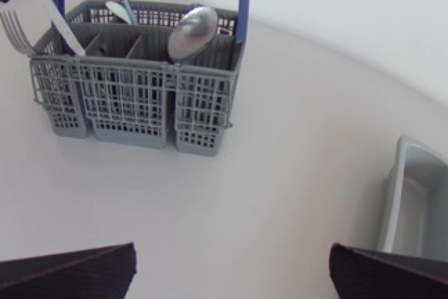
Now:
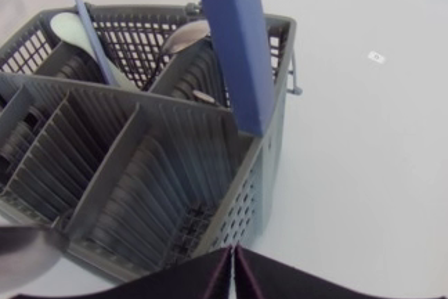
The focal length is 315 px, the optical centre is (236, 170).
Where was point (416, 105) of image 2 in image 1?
[246, 121]
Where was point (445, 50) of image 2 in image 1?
[282, 78]
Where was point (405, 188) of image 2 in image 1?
[230, 178]
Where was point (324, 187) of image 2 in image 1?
[167, 180]
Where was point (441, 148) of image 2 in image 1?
[264, 149]
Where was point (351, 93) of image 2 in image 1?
hidden
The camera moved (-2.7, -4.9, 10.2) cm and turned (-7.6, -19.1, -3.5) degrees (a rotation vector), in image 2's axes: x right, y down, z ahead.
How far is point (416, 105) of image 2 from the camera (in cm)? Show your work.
Same point in image 1: (246, 121)
Lens distortion: too large to triangulate
Depth ≈ 26.9 cm
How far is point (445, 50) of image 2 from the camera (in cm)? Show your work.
Same point in image 1: (282, 78)
Lens distortion: too large to triangulate
Depth ≈ 31.3 cm
